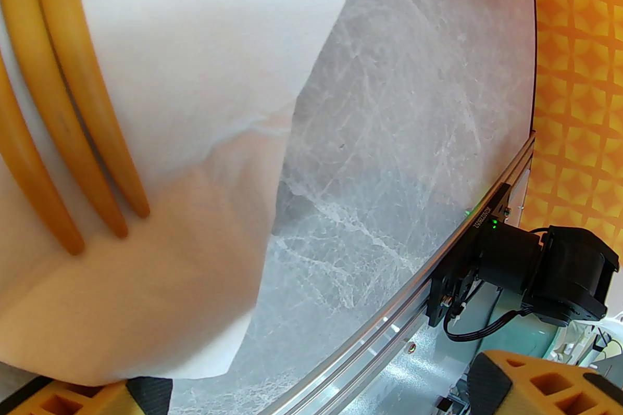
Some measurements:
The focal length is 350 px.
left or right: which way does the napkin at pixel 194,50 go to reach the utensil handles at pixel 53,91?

left

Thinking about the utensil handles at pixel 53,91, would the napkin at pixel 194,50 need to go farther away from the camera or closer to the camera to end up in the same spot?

closer

